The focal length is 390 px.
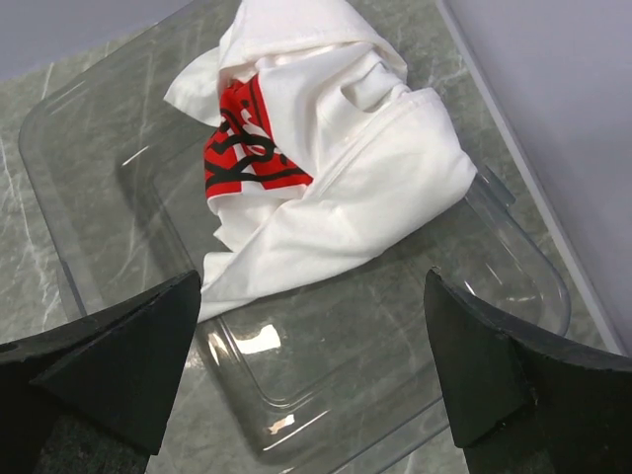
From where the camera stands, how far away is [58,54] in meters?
0.504

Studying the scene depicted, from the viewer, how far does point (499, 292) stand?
34.5 cm

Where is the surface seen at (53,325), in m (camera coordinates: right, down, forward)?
(-0.284, 0.095, 0.404)

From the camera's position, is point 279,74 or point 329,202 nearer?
point 279,74

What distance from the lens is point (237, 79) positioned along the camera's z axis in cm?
34.5

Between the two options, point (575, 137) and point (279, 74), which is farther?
point (575, 137)

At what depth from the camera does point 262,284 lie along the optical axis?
0.342m

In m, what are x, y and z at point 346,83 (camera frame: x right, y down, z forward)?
(0.017, -0.119, 0.303)

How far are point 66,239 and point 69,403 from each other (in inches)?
16.90

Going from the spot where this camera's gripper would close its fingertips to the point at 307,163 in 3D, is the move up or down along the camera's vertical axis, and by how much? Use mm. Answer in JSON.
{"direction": "up", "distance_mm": 76}

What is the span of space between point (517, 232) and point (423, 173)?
13.3cm

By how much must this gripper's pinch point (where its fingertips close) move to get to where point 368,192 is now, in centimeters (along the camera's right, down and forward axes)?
(4.1, -5.3, 16.1)

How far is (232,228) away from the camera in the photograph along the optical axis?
0.340 m

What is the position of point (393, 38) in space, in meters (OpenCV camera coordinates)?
(0.079, -0.222, 0.435)

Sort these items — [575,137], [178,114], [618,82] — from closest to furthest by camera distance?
1. [618,82]
2. [575,137]
3. [178,114]

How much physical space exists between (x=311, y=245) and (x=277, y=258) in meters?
0.033

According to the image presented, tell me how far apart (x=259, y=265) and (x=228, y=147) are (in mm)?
102

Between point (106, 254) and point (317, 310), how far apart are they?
24.0 cm

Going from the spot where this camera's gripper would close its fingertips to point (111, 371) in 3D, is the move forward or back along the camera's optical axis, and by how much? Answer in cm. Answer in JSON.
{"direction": "back", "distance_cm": 6.1}

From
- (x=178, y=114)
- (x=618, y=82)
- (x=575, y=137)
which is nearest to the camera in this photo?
(x=618, y=82)

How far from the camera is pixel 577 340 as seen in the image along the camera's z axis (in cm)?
32.6

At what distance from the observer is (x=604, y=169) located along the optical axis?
296 mm

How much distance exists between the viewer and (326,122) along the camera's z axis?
30.3 cm

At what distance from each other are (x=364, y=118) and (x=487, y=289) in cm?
18.6

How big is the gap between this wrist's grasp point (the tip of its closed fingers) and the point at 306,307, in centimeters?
22.4

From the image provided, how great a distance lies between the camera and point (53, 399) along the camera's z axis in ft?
0.231

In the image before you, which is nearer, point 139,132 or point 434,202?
point 434,202
